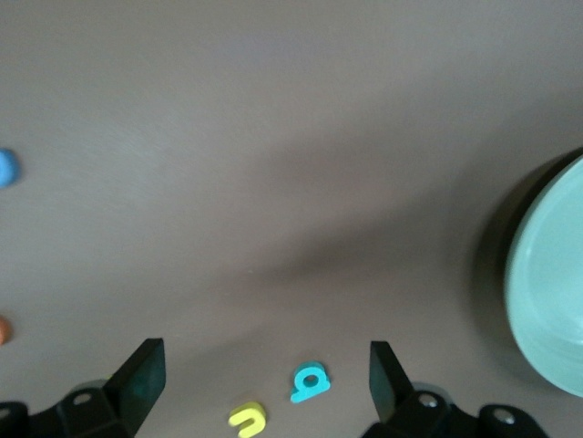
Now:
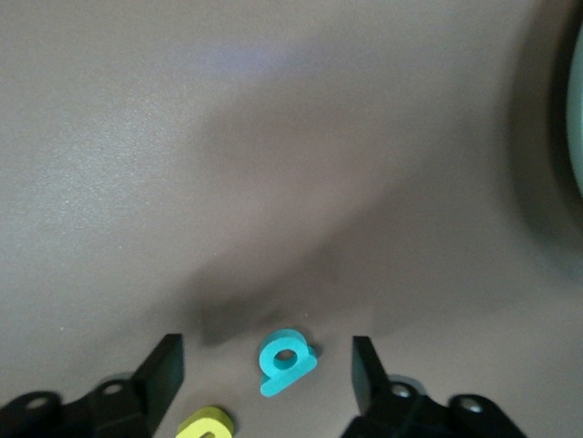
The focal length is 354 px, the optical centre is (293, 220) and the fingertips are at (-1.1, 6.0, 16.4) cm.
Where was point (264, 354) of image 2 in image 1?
[298, 376]
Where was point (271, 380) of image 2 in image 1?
[299, 392]
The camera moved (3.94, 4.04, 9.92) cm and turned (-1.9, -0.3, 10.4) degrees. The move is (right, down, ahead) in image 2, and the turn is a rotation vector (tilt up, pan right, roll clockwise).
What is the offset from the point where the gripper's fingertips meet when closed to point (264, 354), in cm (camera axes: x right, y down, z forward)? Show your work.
Match in image 1: (298, 376)
Lens distortion: small
With the camera's turn undone = (298, 376) rotated by (1.9, 0.3, -10.4) degrees = (326, 359)
Disparity in x = 326 - 264 = 62 px
Pixels from centre = 326 - 293 = 33 px
Depth = (focal length × move right - pixels from centre × move ahead) / disparity = (354 × 3.94 - 33 × 9.92) / 62 = (1394.76 - 327.36) / 62 = 1067.4 / 62 = 17.2 cm
Right of the camera = (x - centre x) × depth / focal length = (264 - 293) × 17.2 / 354 = -1.4 cm
Down from the camera = (y - centre y) × depth / focal length = (354 - 220) × 17.2 / 354 = 6.5 cm
From the fingertips = (right, down, depth) - fingertips = (-1.4, 6.5, 17.2) - (-1.1, 6.0, 16.4) = (-0.3, 0.5, 0.8) cm
If I closed now, would that point be between the fingertips? maybe
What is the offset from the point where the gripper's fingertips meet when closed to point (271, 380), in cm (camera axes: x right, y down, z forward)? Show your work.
Match in image 1: (299, 392)
Lens distortion: small
With the camera's turn undone = (299, 392) rotated by (1.9, 0.3, -10.4) degrees = (330, 374)
Disparity in x = 330 - 271 = 59 px
Pixels from centre = 330 - 293 = 37 px
Depth = (focal length × move right - pixels from centre × move ahead) / disparity = (354 × 3.94 - 37 × 9.92) / 59 = (1394.76 - 367.04) / 59 = 1027.72 / 59 = 17.4 cm
Right of the camera = (x - centre x) × depth / focal length = (271 - 293) × 17.4 / 354 = -1.1 cm
Down from the camera = (y - centre y) × depth / focal length = (380 - 220) × 17.4 / 354 = 7.9 cm
From the fingertips = (right, down, depth) - fingertips = (-1.1, 7.9, 17.4) - (-1.1, 6.0, 16.4) = (0.0, 1.9, 1.0) cm
If I closed now, would that point be between the fingertips? no
